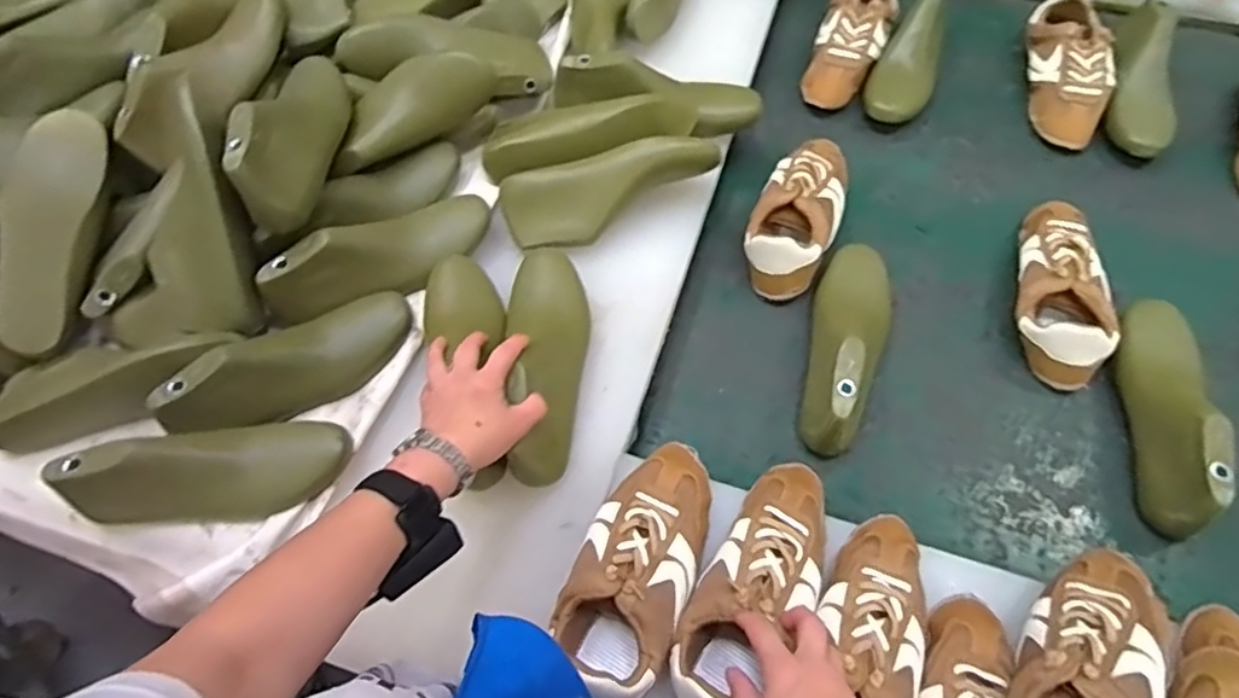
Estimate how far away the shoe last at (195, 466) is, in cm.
61.7
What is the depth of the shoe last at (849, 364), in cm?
70.8
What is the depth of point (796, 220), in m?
0.760
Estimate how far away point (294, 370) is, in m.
0.623
